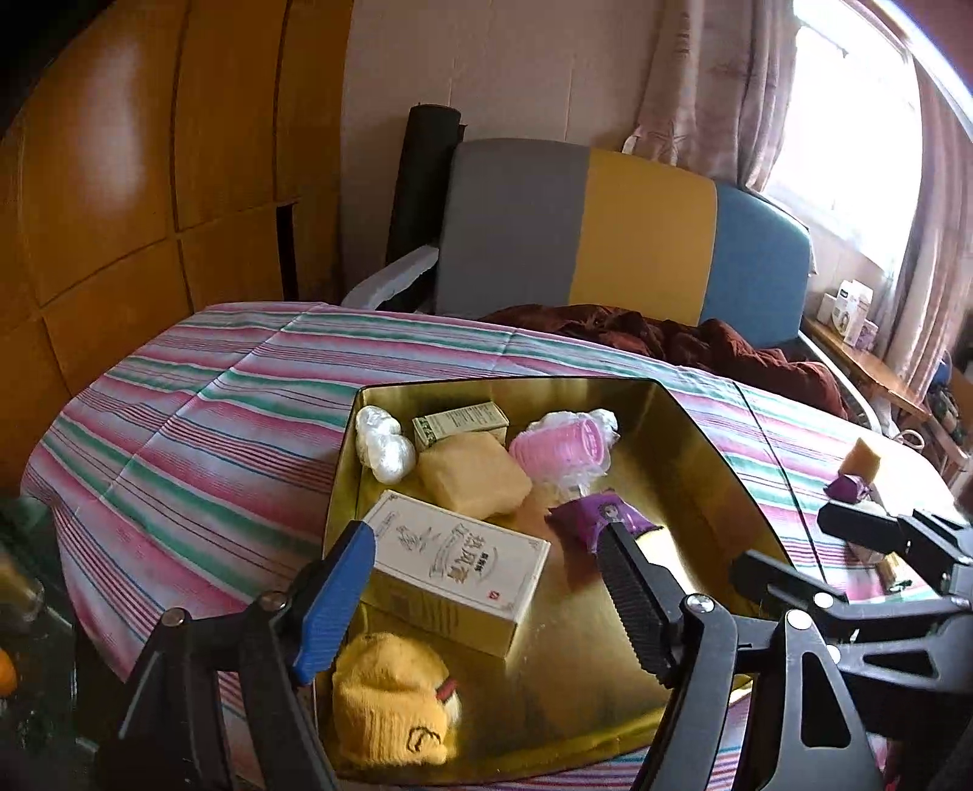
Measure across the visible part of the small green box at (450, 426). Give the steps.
True span ≈ 7.6 cm
Edge pixels: (413, 430), (508, 422)
Span in the image = sqrt((508 - 413)^2 + (430 - 422)^2) = 95 px
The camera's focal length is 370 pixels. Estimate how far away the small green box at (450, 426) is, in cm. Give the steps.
Depth = focal length * true span / span in the image = 370 * 7.6 / 95 = 29.6 cm
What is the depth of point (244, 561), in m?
0.21
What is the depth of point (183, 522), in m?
0.22
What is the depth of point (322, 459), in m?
0.30
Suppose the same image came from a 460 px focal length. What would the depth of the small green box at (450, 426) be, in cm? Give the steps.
Depth = focal length * true span / span in the image = 460 * 7.6 / 95 = 36.8 cm
